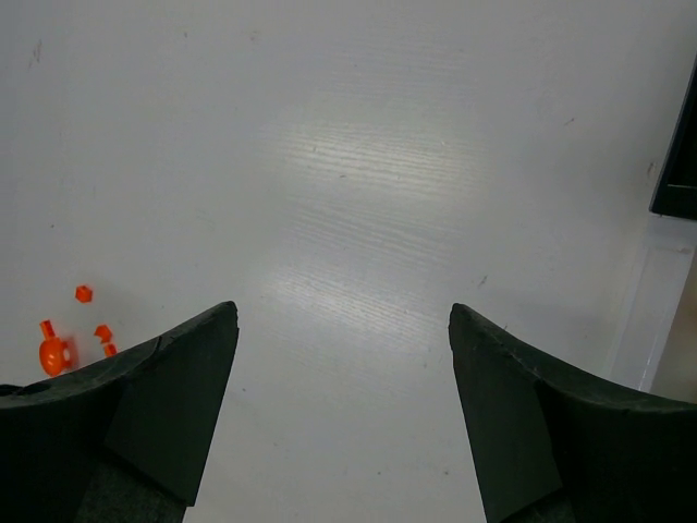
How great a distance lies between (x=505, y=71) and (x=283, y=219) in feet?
0.670

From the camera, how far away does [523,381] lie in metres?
0.081

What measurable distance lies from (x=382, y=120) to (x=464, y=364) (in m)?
0.235

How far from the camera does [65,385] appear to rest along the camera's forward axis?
78 millimetres

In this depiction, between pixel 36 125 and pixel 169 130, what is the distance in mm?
236

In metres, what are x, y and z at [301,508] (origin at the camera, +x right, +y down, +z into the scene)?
(-0.052, 0.231, 0.393)

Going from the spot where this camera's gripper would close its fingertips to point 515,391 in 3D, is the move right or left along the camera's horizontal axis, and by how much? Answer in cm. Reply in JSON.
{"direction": "right", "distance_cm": 3.7}

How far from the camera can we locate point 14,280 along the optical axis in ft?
1.904

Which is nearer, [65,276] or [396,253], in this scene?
[396,253]

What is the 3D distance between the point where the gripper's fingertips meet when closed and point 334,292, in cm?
20.4

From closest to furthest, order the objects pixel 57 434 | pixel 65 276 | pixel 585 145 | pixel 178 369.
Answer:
pixel 57 434
pixel 178 369
pixel 585 145
pixel 65 276

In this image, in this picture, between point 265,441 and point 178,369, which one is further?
point 265,441

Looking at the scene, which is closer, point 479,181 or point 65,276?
point 479,181

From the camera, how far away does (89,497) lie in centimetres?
7.1

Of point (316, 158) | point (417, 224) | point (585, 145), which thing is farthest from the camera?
point (316, 158)

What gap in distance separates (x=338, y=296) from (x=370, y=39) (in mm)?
199

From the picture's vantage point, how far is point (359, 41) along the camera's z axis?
0.319 meters

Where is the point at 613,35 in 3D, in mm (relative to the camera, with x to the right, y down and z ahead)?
(151, -131, 248)

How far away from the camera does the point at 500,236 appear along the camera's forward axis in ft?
0.948

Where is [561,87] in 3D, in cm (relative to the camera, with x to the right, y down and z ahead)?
(12.7, -10.7, 26.3)

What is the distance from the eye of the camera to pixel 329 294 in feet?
1.164

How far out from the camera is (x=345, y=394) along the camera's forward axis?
358 mm

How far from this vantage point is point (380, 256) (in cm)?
33.0

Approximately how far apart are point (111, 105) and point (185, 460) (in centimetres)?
46.4

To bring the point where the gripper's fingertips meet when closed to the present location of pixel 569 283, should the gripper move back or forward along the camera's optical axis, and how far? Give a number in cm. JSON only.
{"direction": "forward", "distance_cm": 12.4}

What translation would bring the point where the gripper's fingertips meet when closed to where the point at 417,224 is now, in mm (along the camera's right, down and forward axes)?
(50, -44, 165)

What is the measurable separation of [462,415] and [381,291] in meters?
0.109
